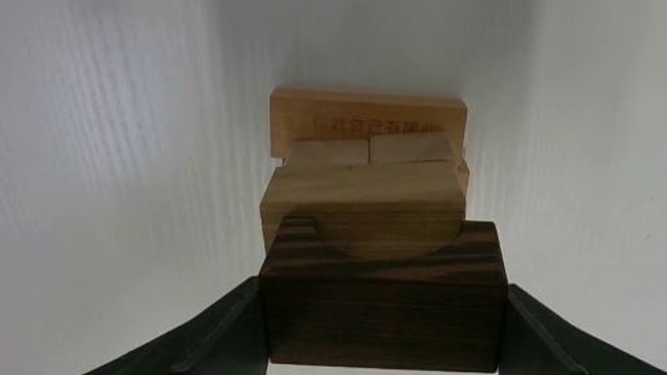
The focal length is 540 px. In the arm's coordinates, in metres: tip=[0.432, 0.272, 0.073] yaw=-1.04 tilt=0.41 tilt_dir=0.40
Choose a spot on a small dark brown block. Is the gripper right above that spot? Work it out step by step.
Small dark brown block: pixel (338, 309)
Where the gripper would land: (379, 295)
Offset right in the image ≈ -0.011 m
Offset up in the image ≈ 0.007 m, ignoring height (the point only appears below the landing spot because of the viewpoint)
Image right, in the arm's axes = (cos(yaw), sin(yaw)) = (cos(-1.04), sin(-1.04)) = (0.506, -0.862)
Image up, in the arm's axes = (-sin(yaw), cos(yaw)) = (0.862, 0.506)
Move = offset right · image right + offset up · image up = -0.011 · (0.506, -0.862) + 0.007 · (0.862, 0.506) = (0.000, 0.013) m
Target = tip + move = (0.432, 0.272) + (0.000, 0.013) = (0.432, 0.285) m
Length of the move = √(0.000² + 0.013²) = 0.013 m
Lined up (within 0.02 m)? 0.013 < 0.02, so yes
